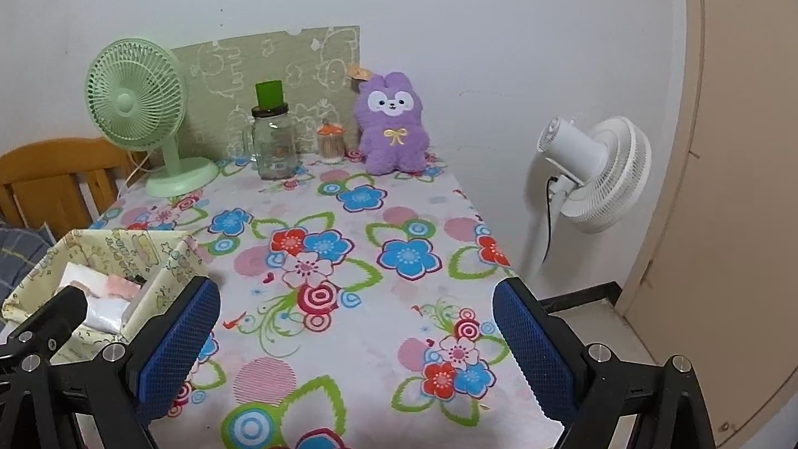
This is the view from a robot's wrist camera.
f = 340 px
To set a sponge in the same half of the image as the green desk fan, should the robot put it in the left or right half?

Left.

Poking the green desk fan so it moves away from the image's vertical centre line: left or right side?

Right.

